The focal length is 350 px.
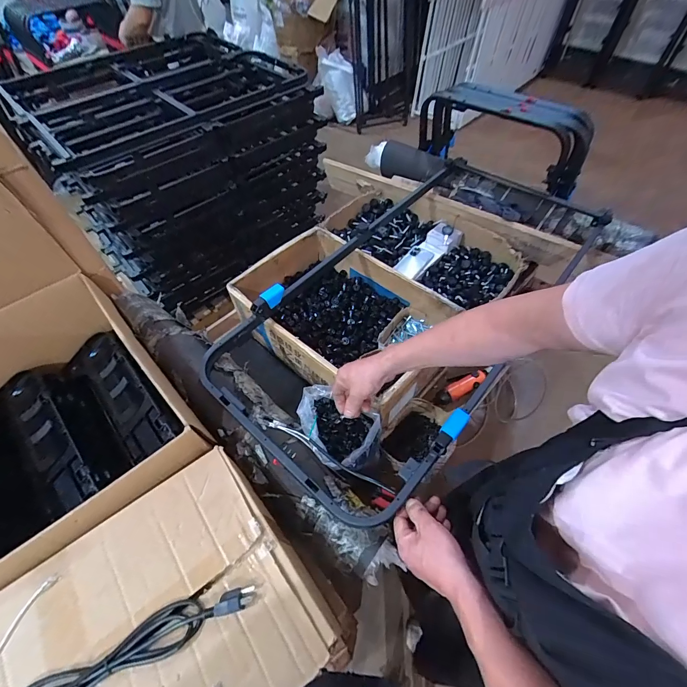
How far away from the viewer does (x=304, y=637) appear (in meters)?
0.446

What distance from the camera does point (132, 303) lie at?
870mm

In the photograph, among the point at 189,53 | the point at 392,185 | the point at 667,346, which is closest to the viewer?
the point at 667,346

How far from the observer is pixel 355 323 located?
3.208 feet

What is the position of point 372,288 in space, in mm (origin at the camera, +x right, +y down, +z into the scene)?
(84, -159, 1019)

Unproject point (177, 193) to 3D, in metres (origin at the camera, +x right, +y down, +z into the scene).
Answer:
(-0.676, -0.613, 1.423)

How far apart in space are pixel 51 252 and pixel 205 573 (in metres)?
0.732

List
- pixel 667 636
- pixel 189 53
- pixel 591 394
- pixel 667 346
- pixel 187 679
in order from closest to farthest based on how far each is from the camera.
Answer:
1. pixel 667 636
2. pixel 667 346
3. pixel 591 394
4. pixel 187 679
5. pixel 189 53

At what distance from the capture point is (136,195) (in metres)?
1.322

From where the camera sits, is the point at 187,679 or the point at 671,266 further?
the point at 187,679

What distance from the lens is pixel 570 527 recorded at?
1.031ft

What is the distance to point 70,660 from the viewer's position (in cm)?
45.0

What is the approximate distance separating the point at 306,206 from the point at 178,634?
6.523 ft

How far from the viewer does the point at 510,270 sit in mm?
1004

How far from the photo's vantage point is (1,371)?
0.822 meters

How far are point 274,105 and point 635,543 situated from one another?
201.0 centimetres

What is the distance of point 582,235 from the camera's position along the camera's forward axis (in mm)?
962

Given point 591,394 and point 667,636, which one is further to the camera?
point 591,394

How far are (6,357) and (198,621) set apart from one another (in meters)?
0.777

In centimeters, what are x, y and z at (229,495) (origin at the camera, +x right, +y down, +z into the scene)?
(-18.1, 24.3, 55.8)

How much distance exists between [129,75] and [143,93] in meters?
0.249

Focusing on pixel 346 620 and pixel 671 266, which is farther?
pixel 346 620

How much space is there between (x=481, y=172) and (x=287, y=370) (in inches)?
33.35
